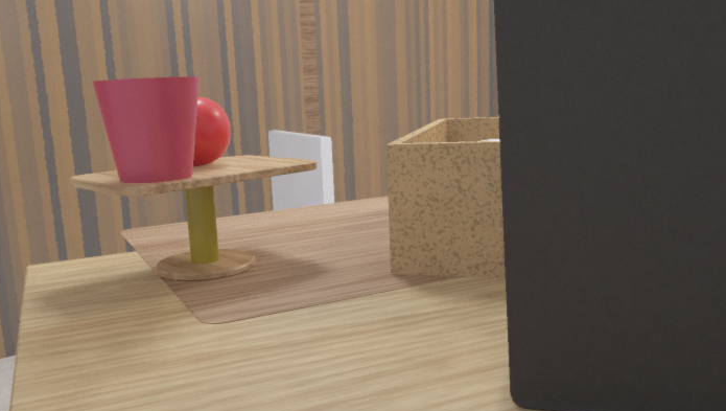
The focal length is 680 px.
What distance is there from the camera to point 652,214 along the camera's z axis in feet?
0.94

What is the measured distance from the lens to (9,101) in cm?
249.0

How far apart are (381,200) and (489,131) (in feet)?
0.63

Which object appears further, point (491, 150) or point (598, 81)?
point (491, 150)

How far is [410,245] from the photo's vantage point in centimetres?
62.2

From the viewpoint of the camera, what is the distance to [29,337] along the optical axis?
1.636 ft

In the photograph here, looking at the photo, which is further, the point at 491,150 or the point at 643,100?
the point at 491,150

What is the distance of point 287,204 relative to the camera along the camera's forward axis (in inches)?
98.37

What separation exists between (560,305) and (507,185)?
69mm

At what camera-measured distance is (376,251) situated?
71.8 cm

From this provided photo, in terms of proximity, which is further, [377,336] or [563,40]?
[377,336]

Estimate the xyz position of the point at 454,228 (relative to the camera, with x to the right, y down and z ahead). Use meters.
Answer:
(0.082, 0.021, 0.610)

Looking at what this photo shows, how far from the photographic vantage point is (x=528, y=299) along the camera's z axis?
1.071 feet

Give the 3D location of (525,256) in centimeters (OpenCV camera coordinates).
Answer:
(7.5, 2.4, 31.4)

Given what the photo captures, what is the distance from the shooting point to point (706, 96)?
0.842ft

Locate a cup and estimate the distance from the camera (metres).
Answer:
(150,126), 0.552 metres

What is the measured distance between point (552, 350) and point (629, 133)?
0.12 metres

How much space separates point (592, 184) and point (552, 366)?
107 millimetres
